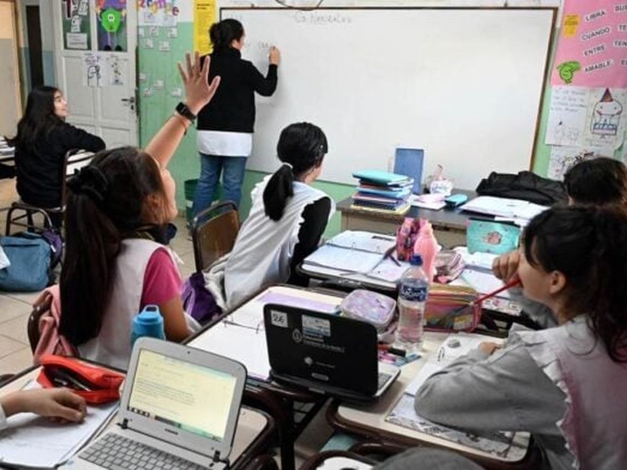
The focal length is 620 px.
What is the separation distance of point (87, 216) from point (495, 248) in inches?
66.5

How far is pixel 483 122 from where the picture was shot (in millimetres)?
4001

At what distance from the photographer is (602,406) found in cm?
123

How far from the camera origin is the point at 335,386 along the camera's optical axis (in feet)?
4.76

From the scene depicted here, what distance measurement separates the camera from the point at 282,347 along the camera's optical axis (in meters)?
1.47

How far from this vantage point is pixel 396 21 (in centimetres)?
410

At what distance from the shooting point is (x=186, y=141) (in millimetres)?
5184

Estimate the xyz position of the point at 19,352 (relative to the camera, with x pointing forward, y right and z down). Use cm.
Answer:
(305, -148, 59)

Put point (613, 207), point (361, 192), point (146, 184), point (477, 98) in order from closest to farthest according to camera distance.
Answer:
point (613, 207)
point (146, 184)
point (361, 192)
point (477, 98)

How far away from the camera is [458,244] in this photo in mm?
3093

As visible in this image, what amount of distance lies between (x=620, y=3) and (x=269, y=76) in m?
2.23

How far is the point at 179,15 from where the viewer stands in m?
4.86

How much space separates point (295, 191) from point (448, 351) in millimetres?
982

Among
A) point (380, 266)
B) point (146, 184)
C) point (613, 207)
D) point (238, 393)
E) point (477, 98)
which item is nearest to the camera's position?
point (238, 393)

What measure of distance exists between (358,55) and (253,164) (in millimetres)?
1206

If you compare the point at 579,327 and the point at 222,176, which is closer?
the point at 579,327

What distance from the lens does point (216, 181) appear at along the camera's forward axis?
4770 mm

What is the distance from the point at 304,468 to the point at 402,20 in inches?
136

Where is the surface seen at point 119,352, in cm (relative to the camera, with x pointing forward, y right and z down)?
(168, -53, 32)

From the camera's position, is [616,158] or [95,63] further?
[95,63]

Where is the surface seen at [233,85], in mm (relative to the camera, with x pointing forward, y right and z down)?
(4368, -563, -1057)

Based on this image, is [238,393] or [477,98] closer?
[238,393]

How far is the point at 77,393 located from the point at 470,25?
133 inches
